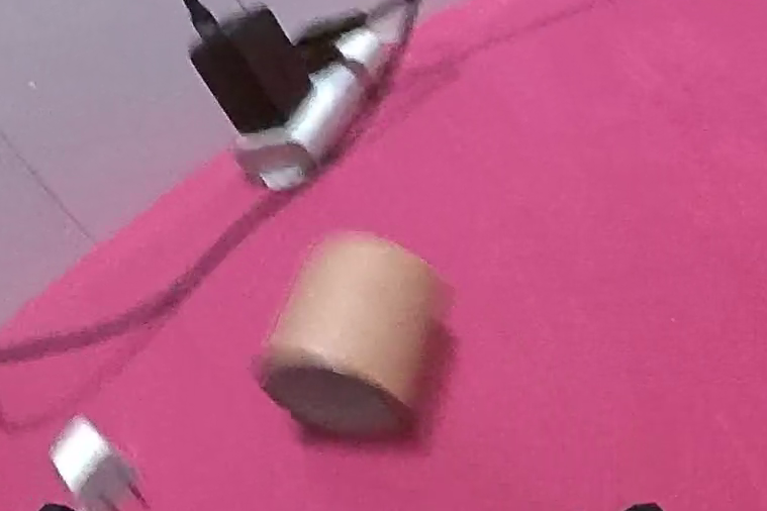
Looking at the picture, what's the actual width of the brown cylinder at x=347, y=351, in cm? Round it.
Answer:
approximately 5 centimetres
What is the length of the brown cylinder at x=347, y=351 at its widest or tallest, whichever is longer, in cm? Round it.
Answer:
approximately 7 centimetres
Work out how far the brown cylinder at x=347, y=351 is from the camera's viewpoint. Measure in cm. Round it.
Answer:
approximately 18 centimetres
